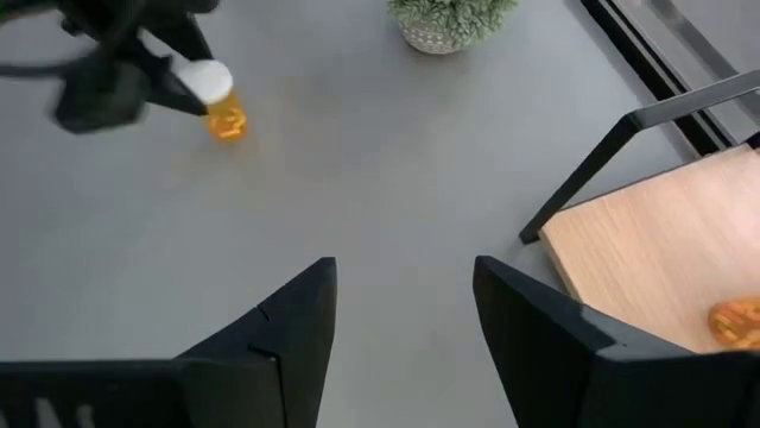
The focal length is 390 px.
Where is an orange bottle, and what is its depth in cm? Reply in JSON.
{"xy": [204, 75], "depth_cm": 33.1}
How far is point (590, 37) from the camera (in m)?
0.425
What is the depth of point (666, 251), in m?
0.292
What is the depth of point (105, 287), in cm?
35.1
